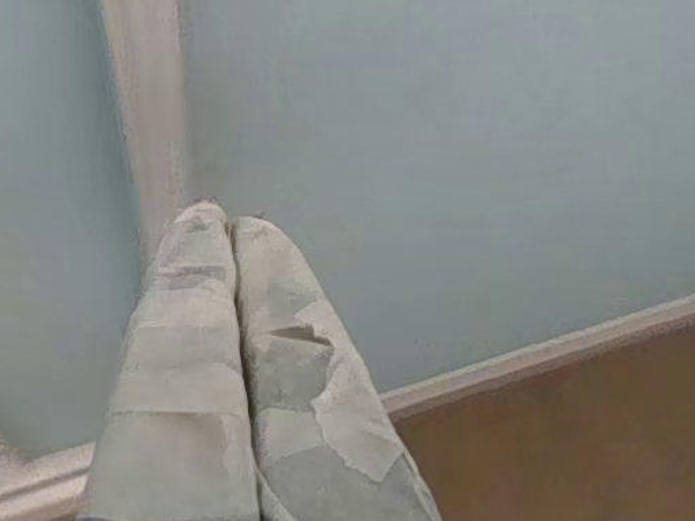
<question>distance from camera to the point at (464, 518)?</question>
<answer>Looks like 39.6 inches.</answer>
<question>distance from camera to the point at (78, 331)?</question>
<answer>Looks like 22.2 inches.</answer>
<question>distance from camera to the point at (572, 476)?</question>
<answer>Looks like 41.4 inches.</answer>
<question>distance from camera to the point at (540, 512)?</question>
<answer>Looks like 40.5 inches.</answer>
